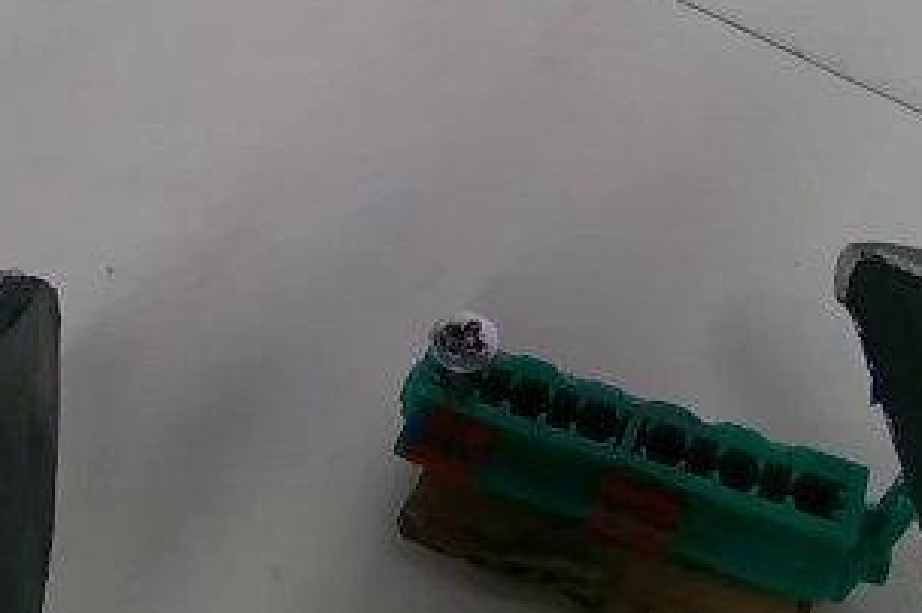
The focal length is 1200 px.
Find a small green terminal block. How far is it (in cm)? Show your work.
Position in the image: (668, 484)
Edge pixels: (403, 396), (888, 553)
Size in pixels = √((888 − 403)² + (553 − 396)²) = 510 px
Physical size ≈ 4.7 cm
Distance = focal length × physical size / size in pixels = 1200 × 4.7 / 510 = 11.1 cm
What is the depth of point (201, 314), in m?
0.141
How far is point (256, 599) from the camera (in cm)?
11.8
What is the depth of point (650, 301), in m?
0.142
